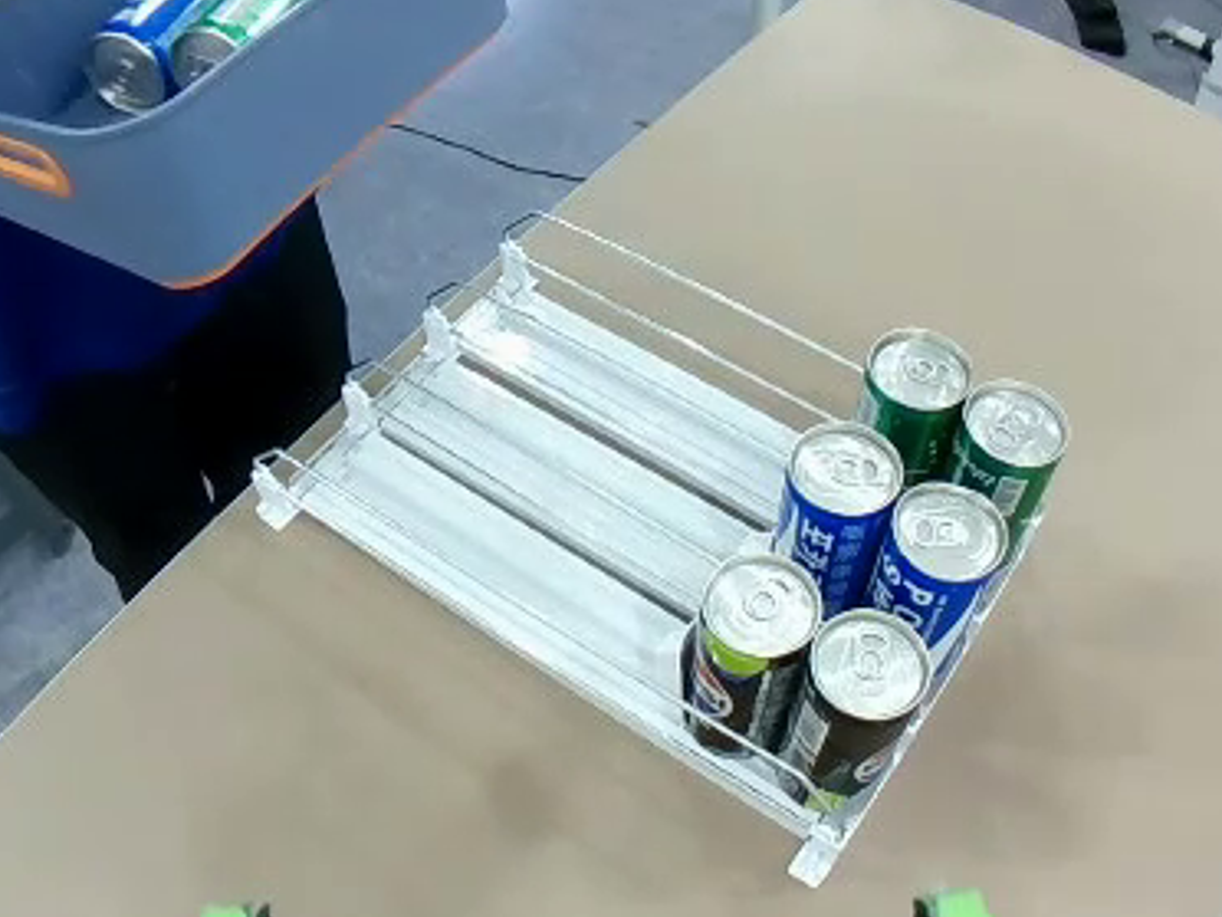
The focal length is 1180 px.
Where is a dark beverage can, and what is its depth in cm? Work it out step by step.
Location: (760, 612)
Opposite edges: (688, 635), (804, 671)
Span in pixels = √((804 - 688)² + (671 - 635)²) = 121 px
True span ≈ 5.2 cm
Distance from the camera = focal length × true span / span in pixels = 1180 × 5.2 / 121 = 50.7 cm
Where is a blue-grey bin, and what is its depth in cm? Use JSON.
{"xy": [169, 192], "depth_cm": 45.3}
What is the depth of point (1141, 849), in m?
0.56
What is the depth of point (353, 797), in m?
0.58
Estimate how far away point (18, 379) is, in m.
0.74
